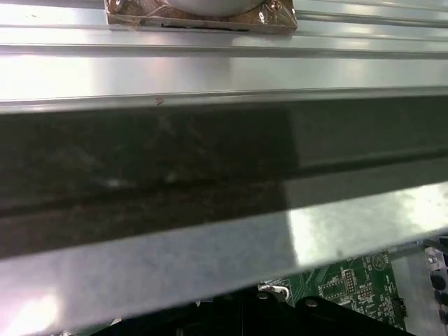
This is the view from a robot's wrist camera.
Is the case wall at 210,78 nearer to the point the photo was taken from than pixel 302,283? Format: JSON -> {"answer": false}
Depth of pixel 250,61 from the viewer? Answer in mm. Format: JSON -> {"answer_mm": 238}
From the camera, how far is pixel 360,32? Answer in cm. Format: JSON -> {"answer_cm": 28}
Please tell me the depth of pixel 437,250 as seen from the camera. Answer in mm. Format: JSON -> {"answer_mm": 237}
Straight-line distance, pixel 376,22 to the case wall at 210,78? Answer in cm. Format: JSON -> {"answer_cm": 20}
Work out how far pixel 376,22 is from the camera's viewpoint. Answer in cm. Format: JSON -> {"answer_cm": 28}
